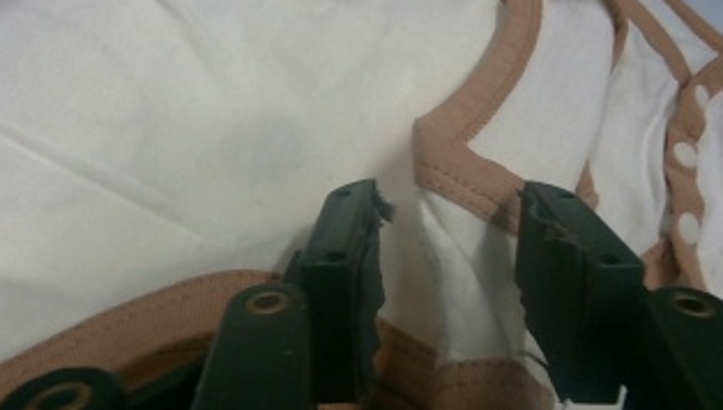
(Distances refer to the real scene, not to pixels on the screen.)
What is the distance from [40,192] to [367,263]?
84 millimetres

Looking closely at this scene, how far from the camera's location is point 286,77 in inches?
5.78

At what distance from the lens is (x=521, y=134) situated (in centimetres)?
13.2

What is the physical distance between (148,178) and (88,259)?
0.076 feet

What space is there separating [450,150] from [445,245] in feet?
0.086

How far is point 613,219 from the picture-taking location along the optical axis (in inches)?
5.28

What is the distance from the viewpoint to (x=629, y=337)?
6.9cm

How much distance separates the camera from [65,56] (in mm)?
141

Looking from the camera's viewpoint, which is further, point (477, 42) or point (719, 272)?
point (477, 42)

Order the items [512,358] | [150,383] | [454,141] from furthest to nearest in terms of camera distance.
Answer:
1. [454,141]
2. [512,358]
3. [150,383]

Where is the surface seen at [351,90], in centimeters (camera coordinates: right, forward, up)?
(-0.3, 14.7, 3.3)

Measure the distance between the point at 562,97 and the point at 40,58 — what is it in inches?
5.76

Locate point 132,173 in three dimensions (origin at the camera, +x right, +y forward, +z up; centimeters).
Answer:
(-5.5, 12.6, 0.8)

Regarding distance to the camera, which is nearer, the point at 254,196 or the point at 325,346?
the point at 325,346

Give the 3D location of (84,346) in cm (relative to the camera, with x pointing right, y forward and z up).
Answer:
(-4.6, 8.7, -2.4)

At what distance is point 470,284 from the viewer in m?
0.095

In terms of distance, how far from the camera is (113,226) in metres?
0.119

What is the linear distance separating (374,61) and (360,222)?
0.269 feet

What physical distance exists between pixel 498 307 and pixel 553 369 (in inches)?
0.72

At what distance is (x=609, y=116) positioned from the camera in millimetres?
155

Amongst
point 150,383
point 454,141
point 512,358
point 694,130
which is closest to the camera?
point 150,383

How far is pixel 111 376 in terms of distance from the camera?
0.061 metres

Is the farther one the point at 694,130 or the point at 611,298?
the point at 694,130
